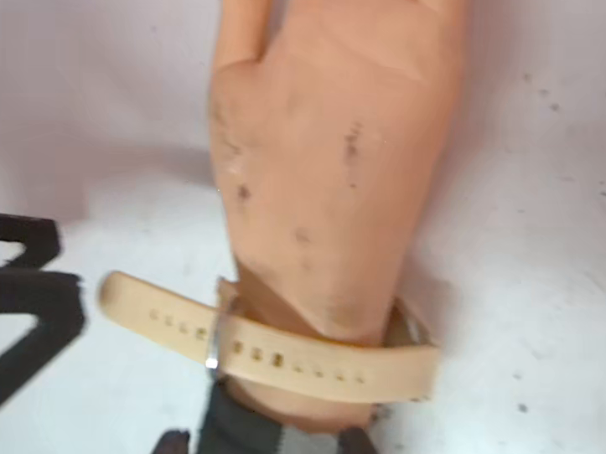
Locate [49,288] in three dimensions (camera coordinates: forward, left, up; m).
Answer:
(0.164, 0.074, -0.016)

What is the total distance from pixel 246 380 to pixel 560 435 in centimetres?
9.2

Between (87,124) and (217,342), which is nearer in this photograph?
(217,342)

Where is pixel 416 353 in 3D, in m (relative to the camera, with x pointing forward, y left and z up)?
(0.169, -0.032, -0.032)

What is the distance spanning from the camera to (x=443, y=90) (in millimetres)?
155

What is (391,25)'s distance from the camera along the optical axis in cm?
15.4

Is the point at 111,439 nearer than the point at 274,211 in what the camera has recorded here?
No

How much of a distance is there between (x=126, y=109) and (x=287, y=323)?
0.13 m

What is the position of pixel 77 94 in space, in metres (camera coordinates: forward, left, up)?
(0.264, 0.111, 0.061)

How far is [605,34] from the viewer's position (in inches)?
6.37

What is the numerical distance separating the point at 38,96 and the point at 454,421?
0.774ft

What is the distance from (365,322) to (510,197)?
0.06m

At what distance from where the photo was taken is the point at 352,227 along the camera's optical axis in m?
0.16

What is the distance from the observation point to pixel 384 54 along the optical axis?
0.508 feet

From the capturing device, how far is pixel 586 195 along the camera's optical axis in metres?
0.17

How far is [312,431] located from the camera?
17.0 cm

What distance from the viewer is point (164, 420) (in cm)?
24.6

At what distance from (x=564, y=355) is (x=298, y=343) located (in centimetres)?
7.8

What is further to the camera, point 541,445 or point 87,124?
point 87,124

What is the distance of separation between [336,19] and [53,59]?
0.585 ft

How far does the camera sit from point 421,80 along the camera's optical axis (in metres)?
0.15
